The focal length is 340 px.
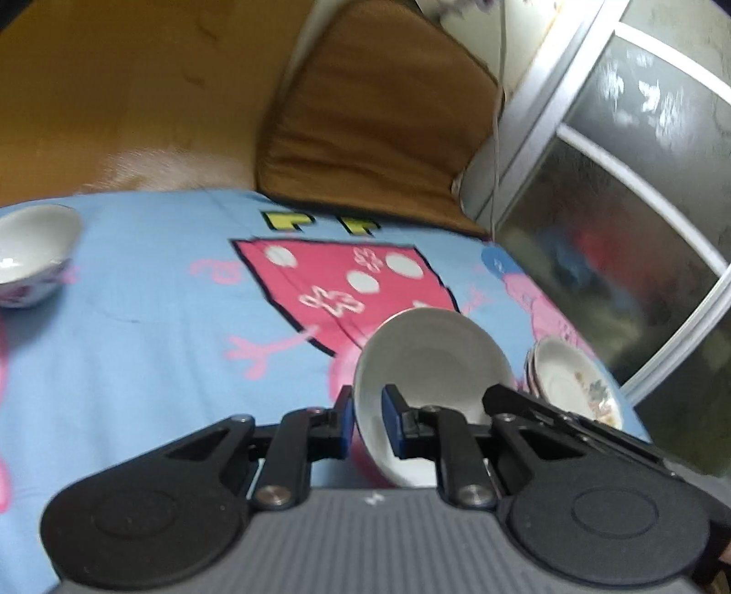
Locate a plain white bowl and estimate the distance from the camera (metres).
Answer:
(434, 361), 0.184 metres

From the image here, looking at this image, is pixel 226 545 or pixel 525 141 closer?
pixel 226 545

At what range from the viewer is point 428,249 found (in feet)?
1.293

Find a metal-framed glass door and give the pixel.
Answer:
(617, 192)

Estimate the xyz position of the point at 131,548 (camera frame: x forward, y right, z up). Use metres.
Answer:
(0.035, -0.041, -0.039)

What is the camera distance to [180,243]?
23.0 cm

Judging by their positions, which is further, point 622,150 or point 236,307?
point 622,150

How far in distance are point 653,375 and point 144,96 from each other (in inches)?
30.07

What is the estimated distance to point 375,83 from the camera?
1.174 ft

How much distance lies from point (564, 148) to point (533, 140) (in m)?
0.064

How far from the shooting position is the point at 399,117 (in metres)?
0.416

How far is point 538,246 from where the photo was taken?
59.2cm

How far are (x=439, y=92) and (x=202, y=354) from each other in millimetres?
459

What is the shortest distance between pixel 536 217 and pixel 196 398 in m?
0.634

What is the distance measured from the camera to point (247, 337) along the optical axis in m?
0.194

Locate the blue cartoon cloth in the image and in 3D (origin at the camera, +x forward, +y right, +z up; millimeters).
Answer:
(151, 357), at (153, -120, -23)

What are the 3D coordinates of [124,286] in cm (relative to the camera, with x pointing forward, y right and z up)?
(17.6, -16.2, 1.8)

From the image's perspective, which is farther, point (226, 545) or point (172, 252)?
point (172, 252)

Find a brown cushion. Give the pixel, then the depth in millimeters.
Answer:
(375, 114), 396 millimeters

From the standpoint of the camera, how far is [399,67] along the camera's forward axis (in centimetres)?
35.1

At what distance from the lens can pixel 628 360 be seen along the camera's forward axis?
0.472m
